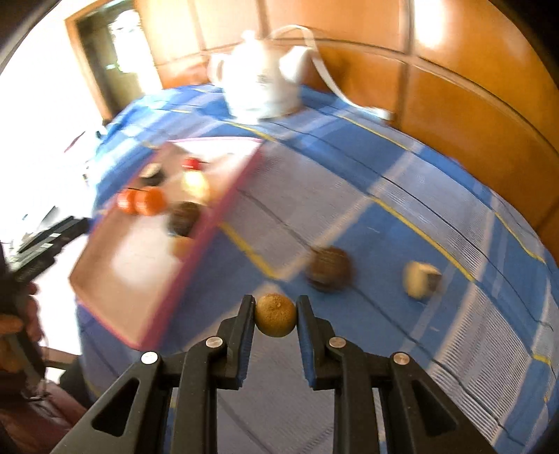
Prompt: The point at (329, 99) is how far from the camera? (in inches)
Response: 16.3 inches.

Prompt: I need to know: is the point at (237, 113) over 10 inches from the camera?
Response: yep

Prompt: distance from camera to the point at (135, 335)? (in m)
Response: About 0.176 metres from the camera.

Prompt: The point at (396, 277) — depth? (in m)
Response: About 0.189 metres from the camera.

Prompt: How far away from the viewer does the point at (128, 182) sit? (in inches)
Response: It's about 13.1 inches away.

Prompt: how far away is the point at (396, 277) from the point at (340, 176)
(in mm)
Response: About 149 millimetres.

